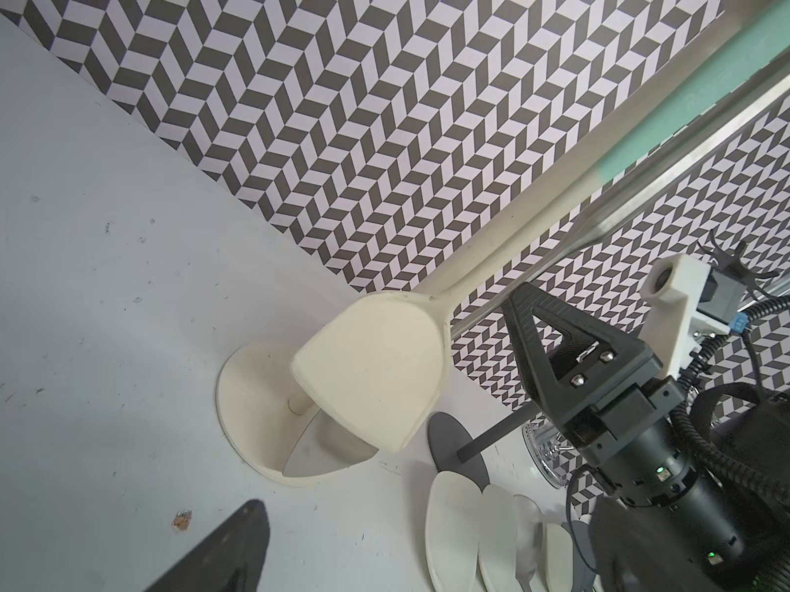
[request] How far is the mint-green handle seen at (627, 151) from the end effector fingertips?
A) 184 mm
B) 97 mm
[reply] A) 184 mm
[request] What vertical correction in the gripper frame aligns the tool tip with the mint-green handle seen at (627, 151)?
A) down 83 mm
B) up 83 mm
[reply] B) up 83 mm
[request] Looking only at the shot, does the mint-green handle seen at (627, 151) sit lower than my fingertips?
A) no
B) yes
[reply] A) no
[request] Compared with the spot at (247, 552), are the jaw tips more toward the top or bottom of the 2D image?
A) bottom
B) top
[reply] B) top
